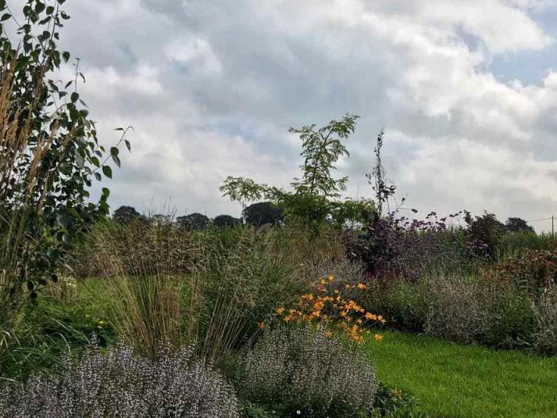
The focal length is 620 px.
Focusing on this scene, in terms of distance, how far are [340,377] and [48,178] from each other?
8.05 ft

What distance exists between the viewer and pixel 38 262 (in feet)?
13.8

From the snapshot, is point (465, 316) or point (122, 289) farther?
point (465, 316)

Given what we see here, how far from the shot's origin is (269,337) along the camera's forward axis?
5.15 m

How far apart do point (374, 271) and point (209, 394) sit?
7.53 metres

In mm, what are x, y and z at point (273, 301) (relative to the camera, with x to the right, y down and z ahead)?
(-55, 927, 6210)

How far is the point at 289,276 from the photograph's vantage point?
662 centimetres

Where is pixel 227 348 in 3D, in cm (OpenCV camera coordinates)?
(-42, 117, 514)

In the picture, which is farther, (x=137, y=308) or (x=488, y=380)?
(x=488, y=380)

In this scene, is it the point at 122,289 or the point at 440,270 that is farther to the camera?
the point at 440,270

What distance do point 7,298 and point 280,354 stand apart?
6.36ft

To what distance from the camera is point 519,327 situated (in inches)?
291

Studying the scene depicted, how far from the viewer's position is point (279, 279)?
649 centimetres

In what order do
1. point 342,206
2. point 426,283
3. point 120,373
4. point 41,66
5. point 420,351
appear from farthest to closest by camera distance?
point 342,206 > point 426,283 > point 420,351 > point 41,66 > point 120,373

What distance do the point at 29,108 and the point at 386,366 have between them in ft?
13.2

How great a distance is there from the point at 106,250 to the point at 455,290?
452 centimetres

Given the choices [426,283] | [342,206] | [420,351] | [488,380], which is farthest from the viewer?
[342,206]

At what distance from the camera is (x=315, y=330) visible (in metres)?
5.89

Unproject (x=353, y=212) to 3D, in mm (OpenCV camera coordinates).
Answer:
(1862, 89, 15604)

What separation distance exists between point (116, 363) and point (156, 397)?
0.46m

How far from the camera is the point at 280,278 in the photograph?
6505mm

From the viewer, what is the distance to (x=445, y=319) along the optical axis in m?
7.66

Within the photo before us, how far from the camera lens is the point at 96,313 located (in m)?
6.85
